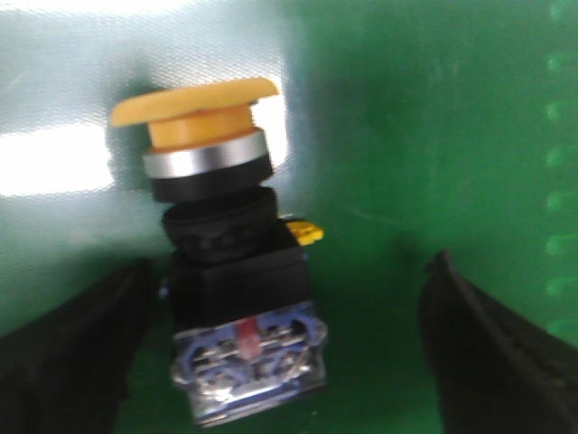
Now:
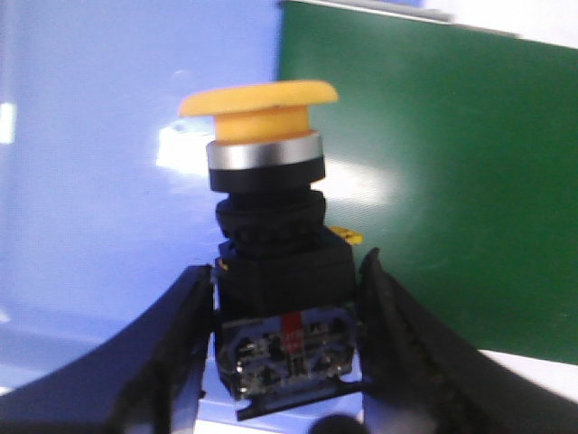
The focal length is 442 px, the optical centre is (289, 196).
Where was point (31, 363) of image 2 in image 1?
out of view
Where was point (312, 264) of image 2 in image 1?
moved
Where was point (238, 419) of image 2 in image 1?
moved
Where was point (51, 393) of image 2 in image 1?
on the gripper
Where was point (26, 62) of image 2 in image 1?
out of view
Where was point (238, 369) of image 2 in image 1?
moved
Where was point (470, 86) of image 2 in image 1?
out of view
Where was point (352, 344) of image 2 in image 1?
on the gripper
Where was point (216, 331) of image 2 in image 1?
on the gripper
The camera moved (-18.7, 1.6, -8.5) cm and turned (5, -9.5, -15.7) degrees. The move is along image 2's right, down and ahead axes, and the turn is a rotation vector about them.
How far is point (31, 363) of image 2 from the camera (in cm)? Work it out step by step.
Same point in image 1: out of view, so can't triangulate
Depth ≈ 28.1 cm
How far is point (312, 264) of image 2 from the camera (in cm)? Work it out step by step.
Same point in image 1: it moved, so can't triangulate
Depth ≈ 10.8 cm
